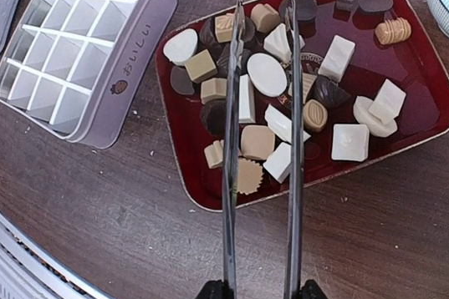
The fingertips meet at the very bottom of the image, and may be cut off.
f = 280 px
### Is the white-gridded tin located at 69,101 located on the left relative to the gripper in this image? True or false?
true

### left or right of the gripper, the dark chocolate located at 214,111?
left

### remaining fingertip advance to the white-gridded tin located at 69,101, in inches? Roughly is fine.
6 inches

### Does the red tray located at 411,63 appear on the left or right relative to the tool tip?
right

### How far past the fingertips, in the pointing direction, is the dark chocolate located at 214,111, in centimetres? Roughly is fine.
14 centimetres

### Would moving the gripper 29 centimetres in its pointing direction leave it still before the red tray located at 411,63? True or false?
false

